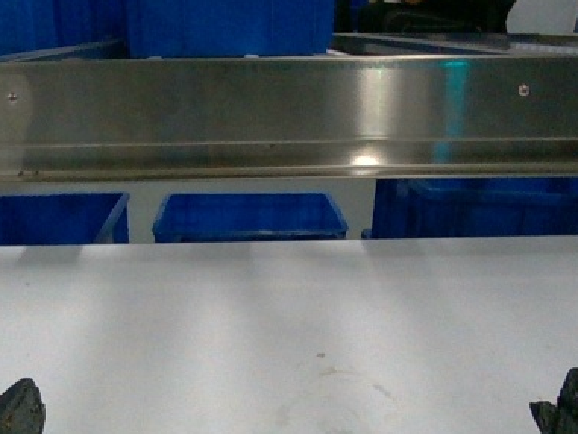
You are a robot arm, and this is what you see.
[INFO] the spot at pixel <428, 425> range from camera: 38.3 centimeters.
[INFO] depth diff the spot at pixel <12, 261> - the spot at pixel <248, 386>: 14.0 centimeters.
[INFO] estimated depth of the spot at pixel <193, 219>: 148.5 centimeters.
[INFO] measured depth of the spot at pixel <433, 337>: 46.7 centimeters.
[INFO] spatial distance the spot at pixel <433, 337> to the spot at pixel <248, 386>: 15.0 centimeters.
